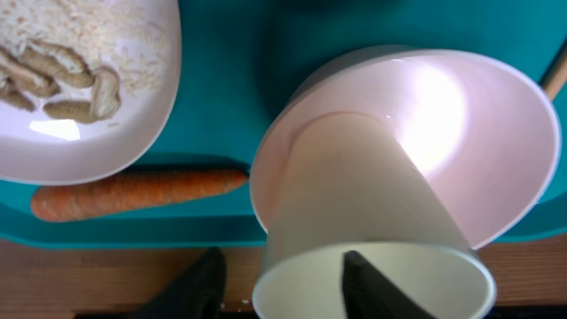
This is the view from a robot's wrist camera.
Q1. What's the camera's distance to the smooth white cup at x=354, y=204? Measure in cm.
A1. 8.4

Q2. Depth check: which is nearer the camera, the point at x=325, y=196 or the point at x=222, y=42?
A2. point at x=325, y=196

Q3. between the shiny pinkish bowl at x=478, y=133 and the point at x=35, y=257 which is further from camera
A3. point at x=35, y=257

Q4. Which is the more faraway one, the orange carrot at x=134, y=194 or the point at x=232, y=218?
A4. point at x=232, y=218

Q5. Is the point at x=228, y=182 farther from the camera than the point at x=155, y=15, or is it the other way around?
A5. point at x=228, y=182

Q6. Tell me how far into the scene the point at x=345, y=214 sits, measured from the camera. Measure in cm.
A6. 8.1

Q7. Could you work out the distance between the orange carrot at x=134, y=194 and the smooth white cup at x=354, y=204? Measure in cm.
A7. 13.4

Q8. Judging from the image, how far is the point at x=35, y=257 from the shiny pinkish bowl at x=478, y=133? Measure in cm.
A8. 34.2

